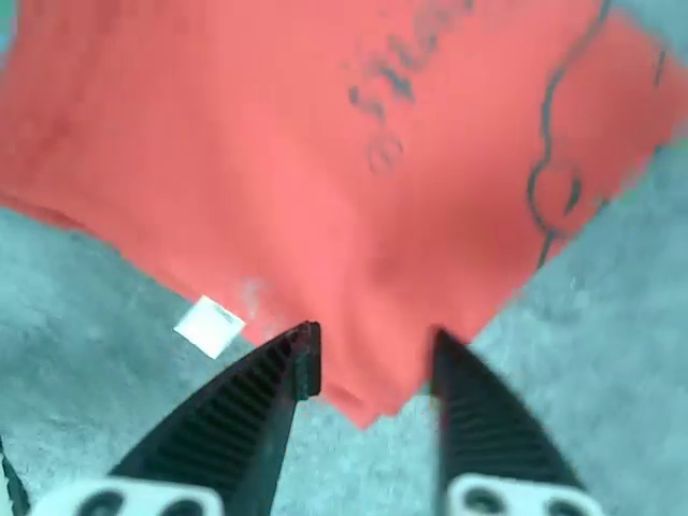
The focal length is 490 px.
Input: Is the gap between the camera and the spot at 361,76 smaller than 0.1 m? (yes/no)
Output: no
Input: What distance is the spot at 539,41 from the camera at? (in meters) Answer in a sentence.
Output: The depth is 0.151 m.
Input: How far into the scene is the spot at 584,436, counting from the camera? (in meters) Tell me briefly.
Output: Approximately 0.213 m.
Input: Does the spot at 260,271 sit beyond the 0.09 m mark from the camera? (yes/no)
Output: yes
